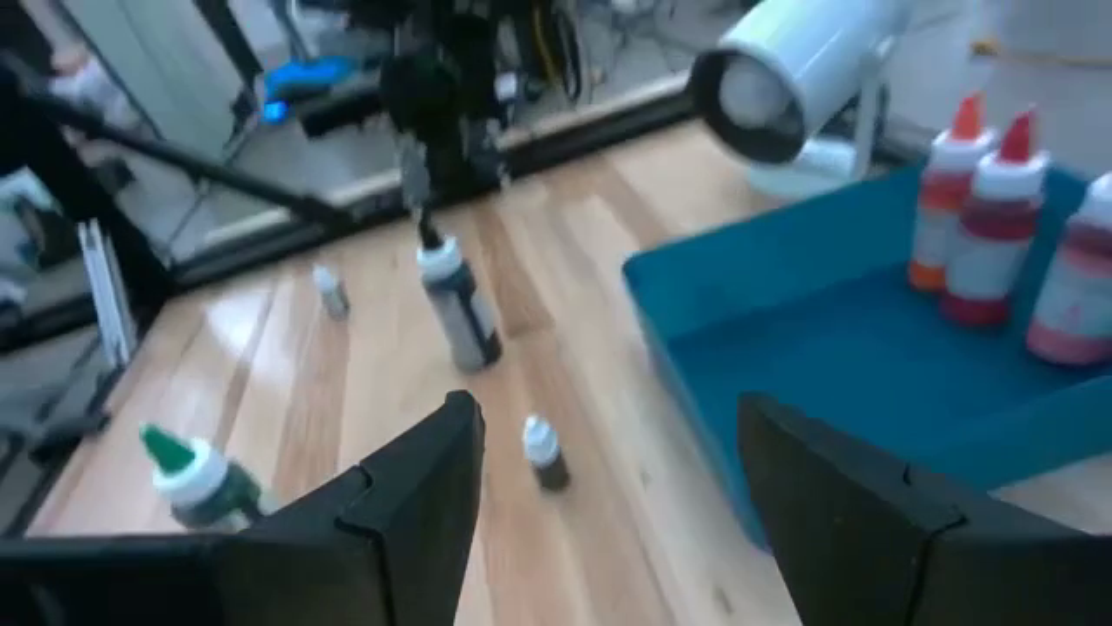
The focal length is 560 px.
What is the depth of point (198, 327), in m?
0.57
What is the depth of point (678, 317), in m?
0.38
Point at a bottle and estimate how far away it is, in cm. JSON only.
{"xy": [998, 218], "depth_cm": 28.4}
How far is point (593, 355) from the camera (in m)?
0.40
